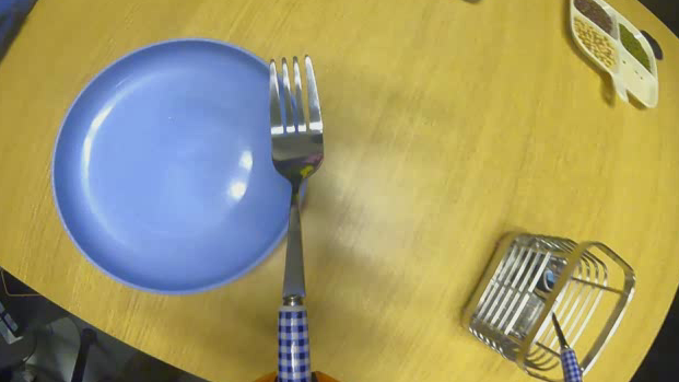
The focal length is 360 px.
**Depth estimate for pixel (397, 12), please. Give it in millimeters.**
291

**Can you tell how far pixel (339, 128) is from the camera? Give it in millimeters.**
275

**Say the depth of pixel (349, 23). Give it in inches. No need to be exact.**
11

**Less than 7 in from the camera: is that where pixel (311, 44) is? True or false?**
false

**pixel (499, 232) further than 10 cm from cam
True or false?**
true

